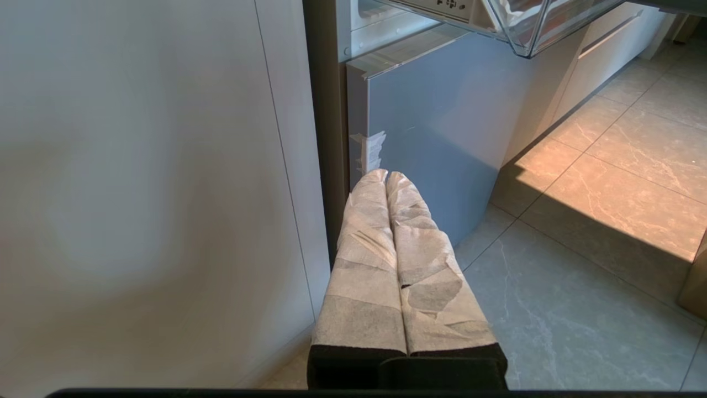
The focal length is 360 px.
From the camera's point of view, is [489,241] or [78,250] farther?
[489,241]

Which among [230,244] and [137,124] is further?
[230,244]

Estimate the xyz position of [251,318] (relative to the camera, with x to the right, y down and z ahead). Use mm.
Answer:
(-206, 230, 727)

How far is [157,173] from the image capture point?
0.420 m

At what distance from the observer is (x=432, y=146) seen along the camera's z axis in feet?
2.344

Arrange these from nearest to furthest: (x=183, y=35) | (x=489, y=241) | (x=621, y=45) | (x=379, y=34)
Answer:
(x=183, y=35) → (x=379, y=34) → (x=489, y=241) → (x=621, y=45)

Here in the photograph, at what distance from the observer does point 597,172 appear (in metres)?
1.512

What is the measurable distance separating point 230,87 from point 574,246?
1.258 meters

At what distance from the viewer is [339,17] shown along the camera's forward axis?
0.477 m

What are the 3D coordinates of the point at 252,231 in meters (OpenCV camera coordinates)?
(-0.166, 0.045, 0.594)

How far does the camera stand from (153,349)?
0.563 m

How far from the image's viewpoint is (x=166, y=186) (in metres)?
0.436

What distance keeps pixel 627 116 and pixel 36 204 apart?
2273 millimetres

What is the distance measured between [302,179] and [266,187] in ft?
0.243

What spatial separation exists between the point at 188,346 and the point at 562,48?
1353 millimetres

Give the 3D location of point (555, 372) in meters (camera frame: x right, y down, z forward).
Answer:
(0.539, 0.447, 0.955)

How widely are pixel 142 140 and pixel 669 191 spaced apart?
180.3 centimetres

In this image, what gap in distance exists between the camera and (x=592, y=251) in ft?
4.024

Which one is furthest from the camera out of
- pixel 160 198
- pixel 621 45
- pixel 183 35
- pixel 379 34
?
pixel 621 45

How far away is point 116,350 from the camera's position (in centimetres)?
51.0

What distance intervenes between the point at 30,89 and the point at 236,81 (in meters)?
0.191

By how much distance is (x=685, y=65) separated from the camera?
85.48 inches

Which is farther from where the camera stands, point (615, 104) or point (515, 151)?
point (615, 104)
